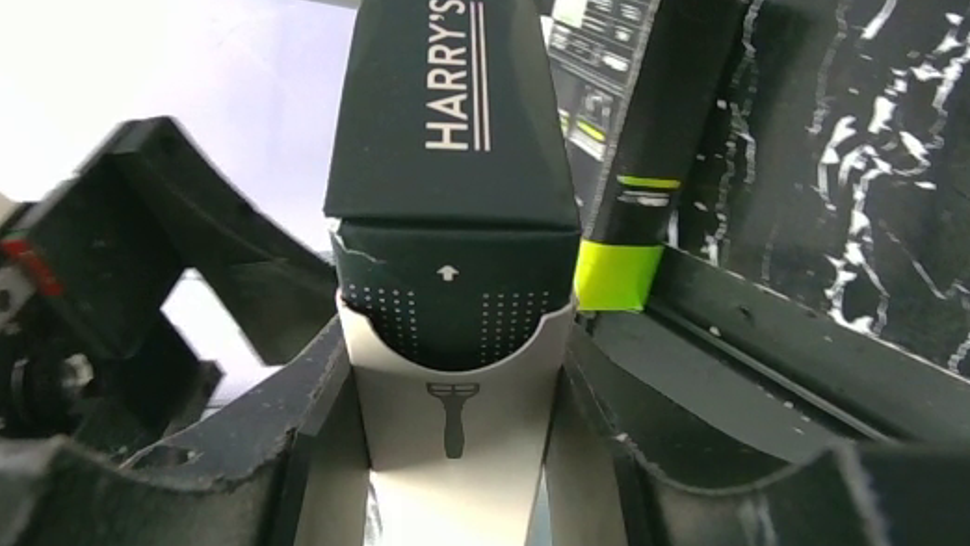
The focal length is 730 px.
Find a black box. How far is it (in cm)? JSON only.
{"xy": [450, 203], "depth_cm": 9.0}
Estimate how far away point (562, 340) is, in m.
0.104
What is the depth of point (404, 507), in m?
0.135
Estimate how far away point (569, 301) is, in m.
0.100
